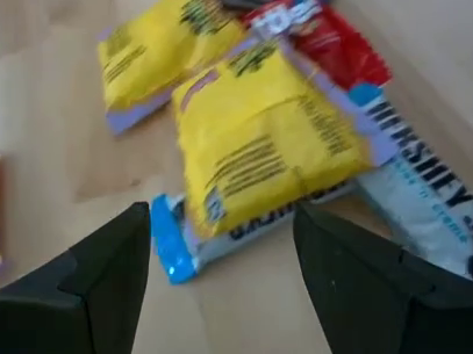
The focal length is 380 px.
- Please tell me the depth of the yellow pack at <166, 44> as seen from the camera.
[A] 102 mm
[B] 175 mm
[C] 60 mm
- B
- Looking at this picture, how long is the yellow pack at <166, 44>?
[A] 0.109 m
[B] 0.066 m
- B
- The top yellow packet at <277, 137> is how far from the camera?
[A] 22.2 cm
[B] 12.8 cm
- B
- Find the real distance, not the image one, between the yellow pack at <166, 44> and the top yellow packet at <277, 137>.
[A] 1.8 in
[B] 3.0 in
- B
